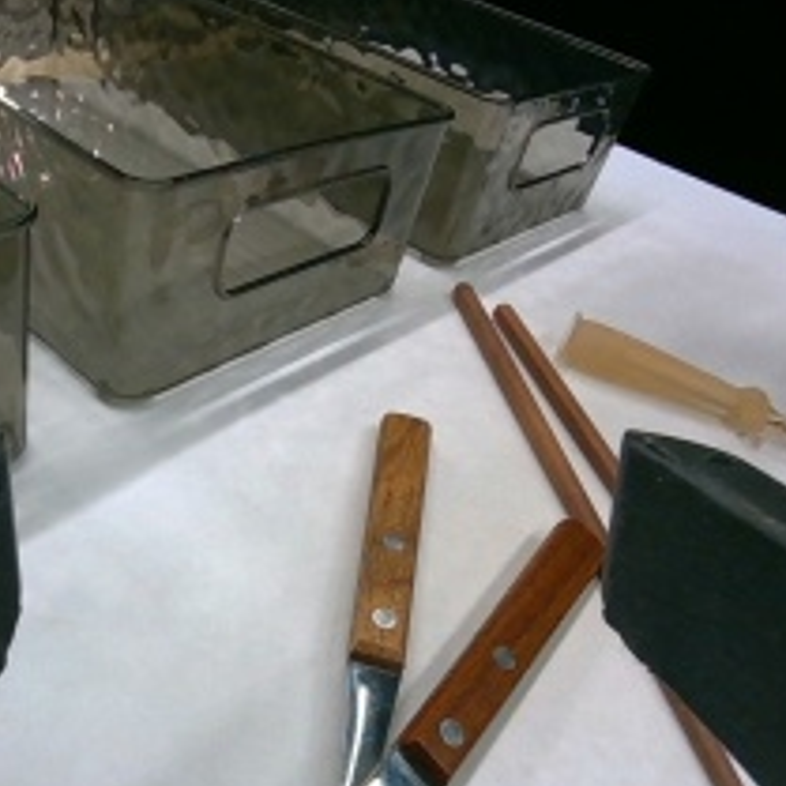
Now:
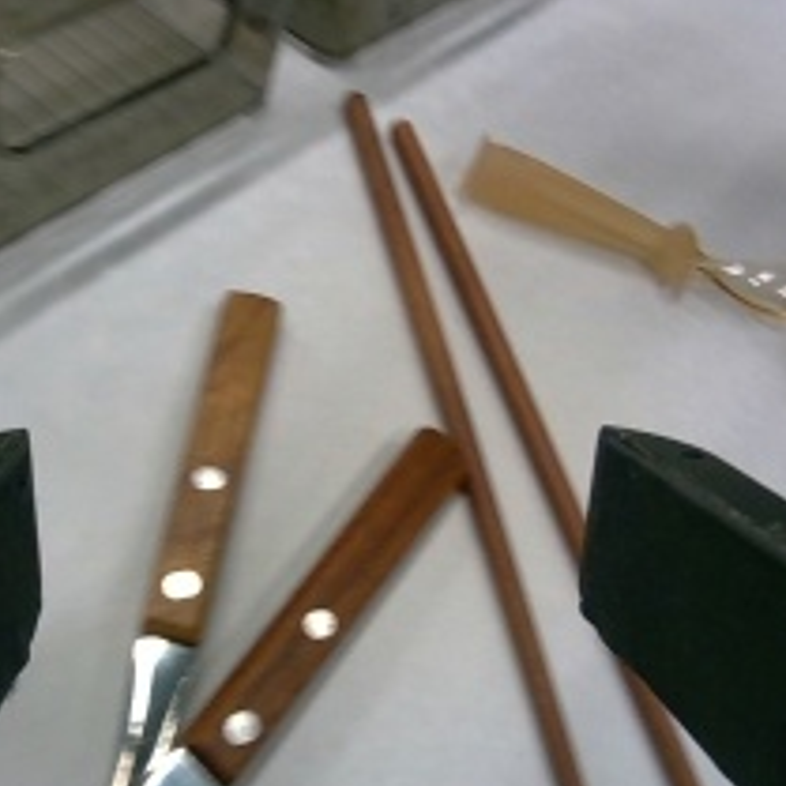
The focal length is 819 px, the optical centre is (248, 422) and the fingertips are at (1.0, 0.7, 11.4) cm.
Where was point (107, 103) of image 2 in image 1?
[294, 267]
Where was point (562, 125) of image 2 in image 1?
[634, 318]
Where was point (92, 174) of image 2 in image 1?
[268, 326]
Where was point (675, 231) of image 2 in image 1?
[748, 391]
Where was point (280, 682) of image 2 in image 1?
[478, 701]
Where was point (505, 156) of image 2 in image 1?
[598, 330]
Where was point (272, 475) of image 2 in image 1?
[438, 555]
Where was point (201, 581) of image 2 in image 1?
[399, 617]
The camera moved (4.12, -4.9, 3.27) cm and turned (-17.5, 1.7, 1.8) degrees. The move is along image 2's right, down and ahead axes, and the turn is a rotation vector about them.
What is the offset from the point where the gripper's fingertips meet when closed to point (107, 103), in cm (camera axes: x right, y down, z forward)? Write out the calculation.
Match in image 1: (294, 267)
Lens distortion: small
Without the rotation = (294, 267) rotated by (17.5, -1.7, -1.8) degrees = (264, -18)
Disparity in x = 264 − 107 = 157 px
Pixels from centre = 264 − 248 = 16 px
Depth = (focal length × move right − pixels from centre × move ahead) ÷ disparity = (819 × 4.12 − 16 × 3.27) ÷ 157 = (3374.28 − 52.32) ÷ 157 = 3321.96 ÷ 157 = 21.2 cm
Right of the camera = (x − centre x) × depth ÷ focal length = (107 − 248) × 21.2 ÷ 819 = -3.6 cm
Down from the camera = (y − centre y) × depth ÷ focal length = (103 − 422) × 21.2 ÷ 819 = -8.3 cm
Offset = (right, down, depth) − fingertips = (-3.6, -8.3, 21.2) − (1.0, 0.7, 11.4) = (-4.6, -9.0, 9.8) cm
Between the fingers? no
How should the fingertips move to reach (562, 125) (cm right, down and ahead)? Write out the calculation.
Match in image 1: (634, 318)
Lens distortion: small
Without the rotation = (634, 318) rotated by (17.5, -1.7, -1.8) degrees = (631, 35)
Disparity in y = 35 − 125 = -90 px
Pixels from centre = 35 − 422 = -387 px
Depth = (focal length × move down − pixels from centre × move ahead) ÷ disparity = (819 × (-4.9) − (-387) × 3.27) ÷ (-90) = (-4013.1 − (-1265.49)) ÷ (-90) = -2747.61 ÷ (-90) = 30.5 cm
Right of the camera = (x − centre x) × depth ÷ focal length = (562 − 248) × 30.5 ÷ 819 = 11.7 cm
Down from the camera = (y − centre y) × depth ÷ focal length = (125 − 422) × 30.5 ÷ 819 = -11.1 cm
Offset = (right, down, depth) − fingertips = (11.7, -11.1, 30.5) − (1.0, 0.7, 11.4) = (10.7, -11.8, 19.1) cm
Between the fingers? no
